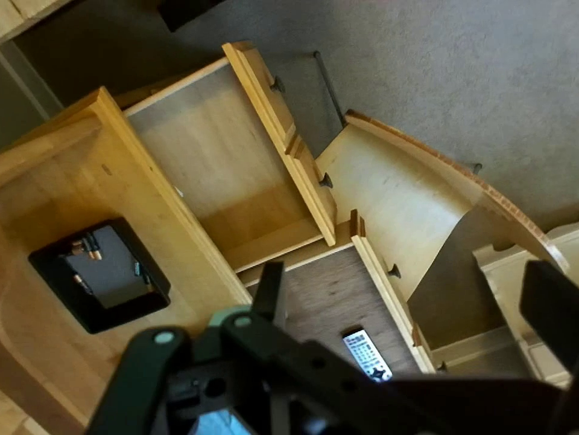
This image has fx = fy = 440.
Q: Does the camera see the point at <204, 243> at a greater distance than the remote at <367, 353>?
A: nope
Q: Which is closer to the camera if you compare the point at <496, 122> and the point at <257, 243>?
A: the point at <257, 243>
Q: Is the distance from the camera to the point at <266, 195> greater than the distance to the point at <211, 54>?
A: nope
Q: Any idea how far the point at <211, 54> is from the remote at <367, 353>? Answer in millimetres.
A: 971 millimetres
Q: the depth at the point at <248, 254>? Answer in millimetres.
A: 847 millimetres
